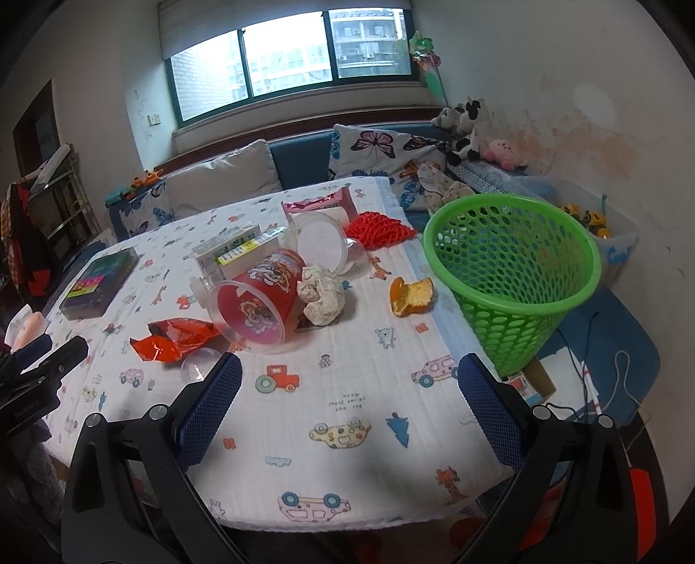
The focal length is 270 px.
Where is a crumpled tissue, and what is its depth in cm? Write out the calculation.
Location: (322, 295)
Opposite edges: (313, 266), (330, 323)
Span in the image = sqrt((330 - 313)^2 + (323 - 266)^2) = 59 px
Actual span ≈ 6.4 cm
Distance from the camera = focal length * actual span / span in the image = 270 * 6.4 / 59 = 29.3 cm
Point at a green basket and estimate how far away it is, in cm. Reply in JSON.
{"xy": [513, 273], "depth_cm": 46.9}
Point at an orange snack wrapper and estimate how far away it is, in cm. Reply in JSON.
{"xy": [174, 341], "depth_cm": 24.7}
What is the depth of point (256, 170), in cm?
117.0
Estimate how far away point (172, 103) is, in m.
1.50
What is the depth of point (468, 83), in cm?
111.2
